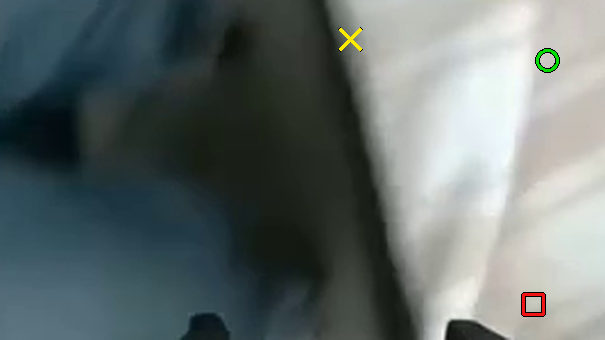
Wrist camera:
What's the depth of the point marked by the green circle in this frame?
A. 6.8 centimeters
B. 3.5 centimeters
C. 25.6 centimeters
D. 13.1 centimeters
C
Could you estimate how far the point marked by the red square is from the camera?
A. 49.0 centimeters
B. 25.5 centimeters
B
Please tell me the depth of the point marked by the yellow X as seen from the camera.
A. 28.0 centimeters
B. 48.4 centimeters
A
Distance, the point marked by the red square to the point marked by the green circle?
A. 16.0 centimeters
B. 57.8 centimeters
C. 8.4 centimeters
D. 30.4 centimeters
C
